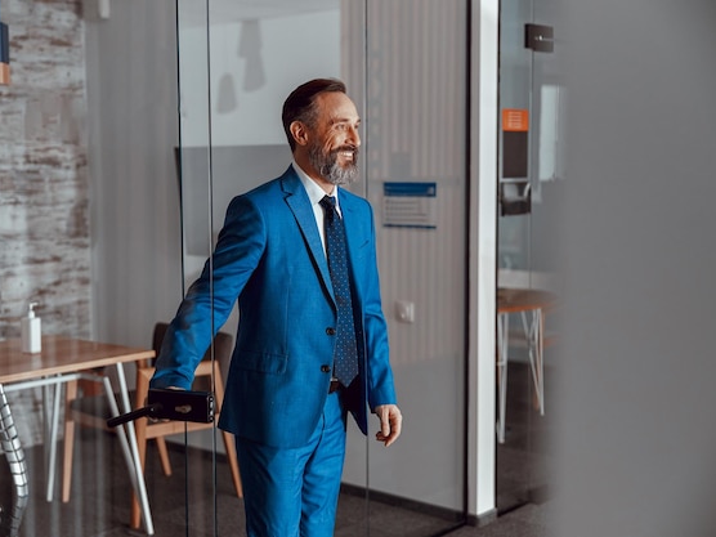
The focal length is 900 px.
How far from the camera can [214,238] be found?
236 centimetres

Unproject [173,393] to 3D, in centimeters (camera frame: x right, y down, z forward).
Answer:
(-46, 31, 222)

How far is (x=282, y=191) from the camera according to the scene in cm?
236

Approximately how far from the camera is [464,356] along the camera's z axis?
151 inches

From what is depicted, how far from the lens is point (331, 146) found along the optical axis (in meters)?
2.42

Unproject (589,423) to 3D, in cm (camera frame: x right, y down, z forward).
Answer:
(15, 10, 59)

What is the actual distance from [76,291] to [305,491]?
2.63ft

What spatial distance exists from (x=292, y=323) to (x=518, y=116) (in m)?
1.85

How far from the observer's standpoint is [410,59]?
3.51 metres

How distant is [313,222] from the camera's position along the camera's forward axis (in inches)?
92.2

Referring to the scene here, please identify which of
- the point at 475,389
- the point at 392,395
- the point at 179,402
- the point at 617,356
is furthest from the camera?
the point at 475,389

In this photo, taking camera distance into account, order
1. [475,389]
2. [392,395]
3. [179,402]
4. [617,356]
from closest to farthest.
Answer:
[617,356] < [179,402] < [392,395] < [475,389]

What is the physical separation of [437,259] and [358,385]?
1.31 meters

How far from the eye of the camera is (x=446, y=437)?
3.81 m

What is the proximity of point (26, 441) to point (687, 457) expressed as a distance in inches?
82.3

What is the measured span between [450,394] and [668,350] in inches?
128

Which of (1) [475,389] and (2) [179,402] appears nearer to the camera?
(2) [179,402]

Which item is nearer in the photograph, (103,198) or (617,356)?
(617,356)

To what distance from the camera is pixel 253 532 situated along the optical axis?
2376 mm

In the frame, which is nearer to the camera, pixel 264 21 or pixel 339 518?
pixel 264 21

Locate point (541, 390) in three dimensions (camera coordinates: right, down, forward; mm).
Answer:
(674, 449, 3331)

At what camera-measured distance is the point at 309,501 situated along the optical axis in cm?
240

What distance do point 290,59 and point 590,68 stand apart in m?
2.01
